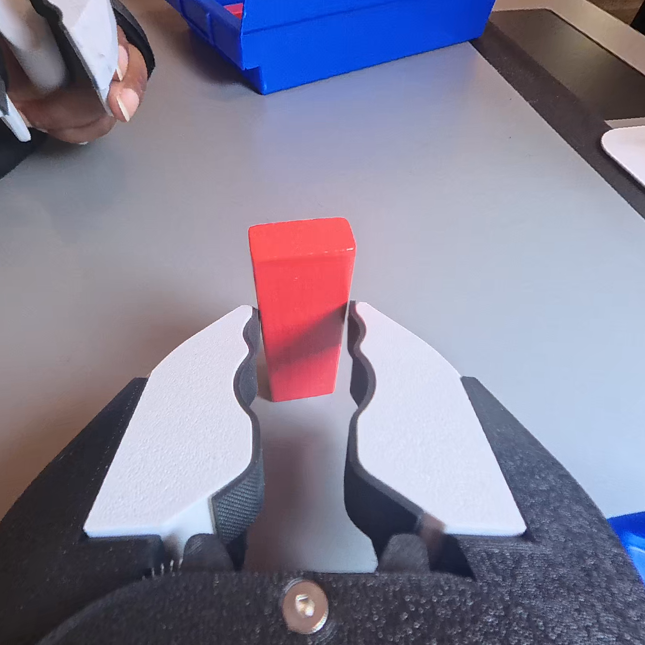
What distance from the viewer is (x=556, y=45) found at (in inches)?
17.13

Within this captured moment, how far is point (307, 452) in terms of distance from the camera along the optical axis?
0.165 metres

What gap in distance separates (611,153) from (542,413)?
0.236 metres

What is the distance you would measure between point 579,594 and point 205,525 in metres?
0.057

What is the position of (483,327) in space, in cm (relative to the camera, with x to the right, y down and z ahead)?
(8.4, 0.3, 21.0)

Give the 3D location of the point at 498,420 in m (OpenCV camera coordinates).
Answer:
(0.037, 0.021, 0.083)

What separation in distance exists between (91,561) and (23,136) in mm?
216

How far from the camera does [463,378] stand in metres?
0.095

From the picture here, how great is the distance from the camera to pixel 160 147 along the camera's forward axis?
11.83 inches

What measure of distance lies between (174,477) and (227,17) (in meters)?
0.369

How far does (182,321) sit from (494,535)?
0.178 meters

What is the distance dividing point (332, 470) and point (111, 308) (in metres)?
0.145

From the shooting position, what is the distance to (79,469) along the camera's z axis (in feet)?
0.227

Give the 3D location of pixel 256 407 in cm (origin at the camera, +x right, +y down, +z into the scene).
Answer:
(-3.1, 4.0, 17.6)

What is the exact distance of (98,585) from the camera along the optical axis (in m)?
0.053

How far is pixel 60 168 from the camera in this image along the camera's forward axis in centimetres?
27.9

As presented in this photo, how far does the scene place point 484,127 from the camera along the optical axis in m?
0.331

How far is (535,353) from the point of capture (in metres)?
0.201
